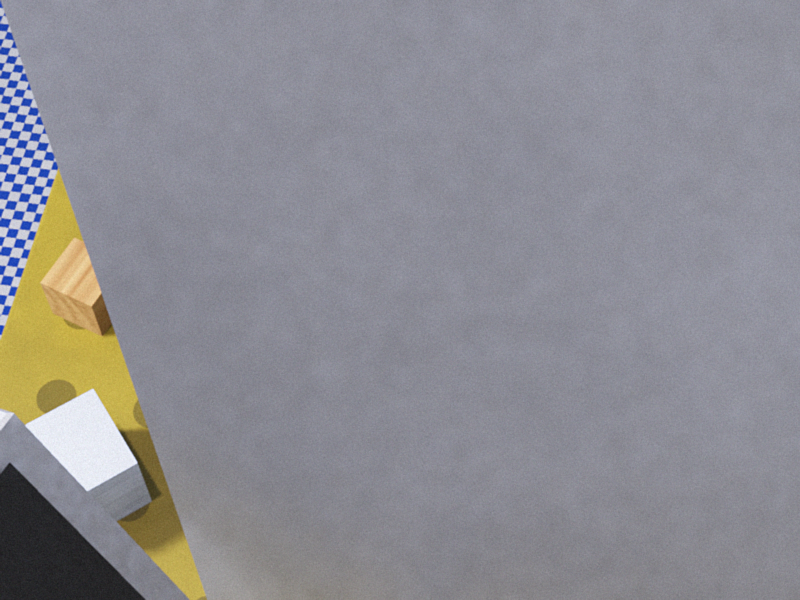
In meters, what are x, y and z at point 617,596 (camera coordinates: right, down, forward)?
(0.065, 0.088, 0.402)

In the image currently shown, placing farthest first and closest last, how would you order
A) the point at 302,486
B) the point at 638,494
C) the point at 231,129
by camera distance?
the point at 302,486
the point at 638,494
the point at 231,129

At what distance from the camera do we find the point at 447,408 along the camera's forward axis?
0.311 metres

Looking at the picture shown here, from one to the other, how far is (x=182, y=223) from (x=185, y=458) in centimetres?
11.4

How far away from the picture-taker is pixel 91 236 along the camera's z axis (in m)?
0.267

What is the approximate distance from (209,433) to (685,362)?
125mm

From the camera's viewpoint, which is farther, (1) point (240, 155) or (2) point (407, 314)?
(2) point (407, 314)

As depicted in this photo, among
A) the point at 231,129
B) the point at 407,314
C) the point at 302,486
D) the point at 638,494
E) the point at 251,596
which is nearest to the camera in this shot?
the point at 231,129

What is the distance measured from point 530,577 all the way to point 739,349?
0.149 m

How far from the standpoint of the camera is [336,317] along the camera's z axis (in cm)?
28.2

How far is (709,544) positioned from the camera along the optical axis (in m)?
0.359

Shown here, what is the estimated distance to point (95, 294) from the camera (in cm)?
52.5

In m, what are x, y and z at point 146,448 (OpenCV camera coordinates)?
(-0.097, 0.057, 0.518)

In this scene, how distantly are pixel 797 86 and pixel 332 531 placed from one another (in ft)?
0.733

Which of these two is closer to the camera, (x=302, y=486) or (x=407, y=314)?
(x=407, y=314)

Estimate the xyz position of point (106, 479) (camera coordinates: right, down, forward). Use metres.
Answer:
(-0.103, 0.063, 0.473)

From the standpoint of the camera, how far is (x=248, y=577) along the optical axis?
1.418ft

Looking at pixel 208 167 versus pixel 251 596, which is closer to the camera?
pixel 208 167

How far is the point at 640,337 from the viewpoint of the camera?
272mm

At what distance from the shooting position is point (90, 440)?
481 millimetres

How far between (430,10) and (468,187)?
0.144 feet

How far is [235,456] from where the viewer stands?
0.351 meters

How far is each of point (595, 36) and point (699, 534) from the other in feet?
0.626
